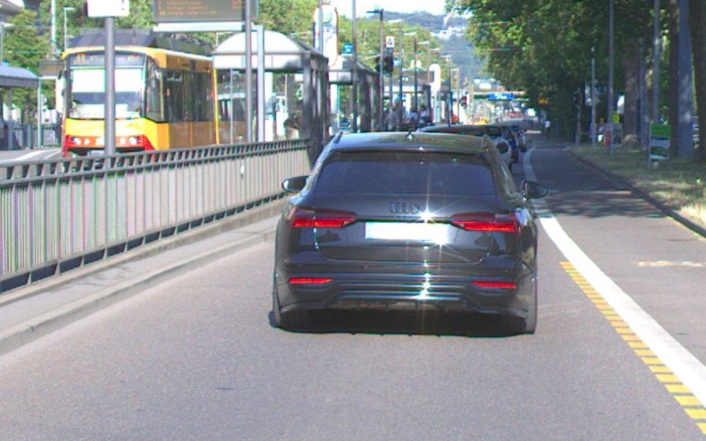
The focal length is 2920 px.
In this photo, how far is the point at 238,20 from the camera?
4633cm

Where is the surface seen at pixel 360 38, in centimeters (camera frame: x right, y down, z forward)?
(16, -397, 6408)

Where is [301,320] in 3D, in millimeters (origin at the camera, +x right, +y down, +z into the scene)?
(-351, 680, 20055)

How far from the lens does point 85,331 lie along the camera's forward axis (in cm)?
2016

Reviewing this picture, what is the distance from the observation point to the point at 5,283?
20.9 metres

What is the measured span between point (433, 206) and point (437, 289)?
1.80ft

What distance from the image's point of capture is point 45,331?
61.8 ft

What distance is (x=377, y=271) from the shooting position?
64.2 feet

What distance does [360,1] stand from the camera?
64.1 meters

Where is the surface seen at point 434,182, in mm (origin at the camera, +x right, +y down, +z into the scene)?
(553, -254, 19647)

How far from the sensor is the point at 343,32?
6418 cm

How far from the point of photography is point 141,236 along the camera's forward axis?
27811 mm

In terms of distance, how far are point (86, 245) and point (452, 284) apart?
5.96m

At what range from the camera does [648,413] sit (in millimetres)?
15215

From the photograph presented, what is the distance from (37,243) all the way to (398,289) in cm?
390

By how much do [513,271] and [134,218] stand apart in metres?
8.62
